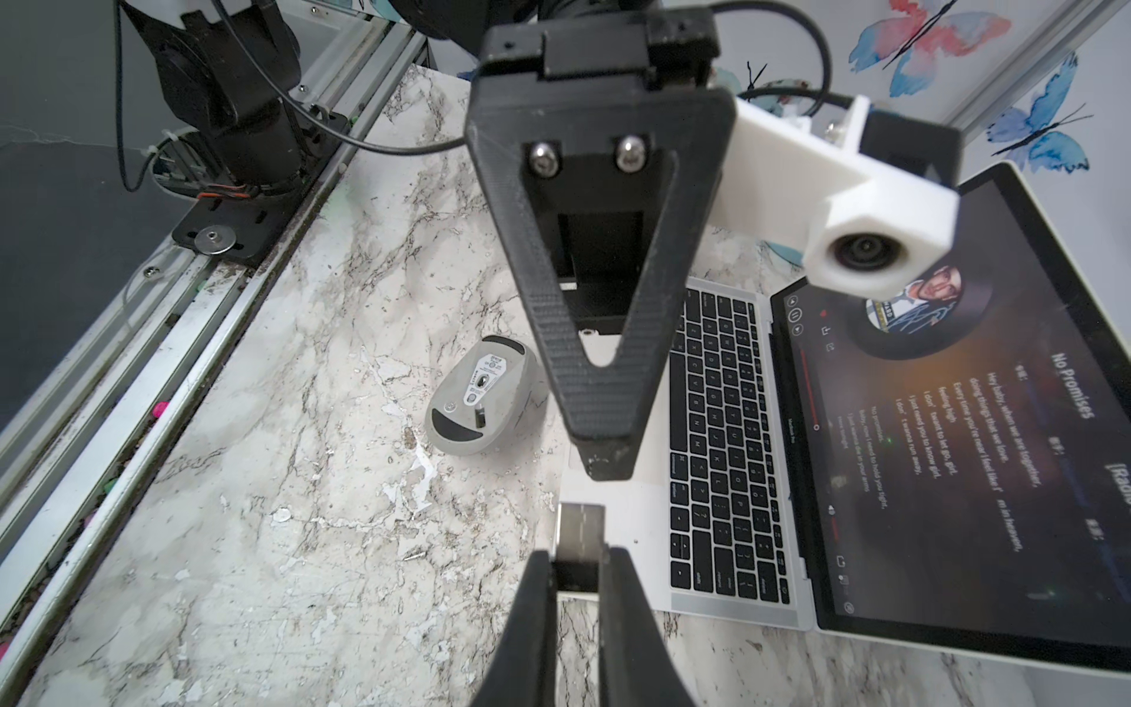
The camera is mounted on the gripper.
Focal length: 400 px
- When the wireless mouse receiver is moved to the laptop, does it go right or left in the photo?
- Right
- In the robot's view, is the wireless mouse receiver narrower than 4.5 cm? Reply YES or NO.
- NO
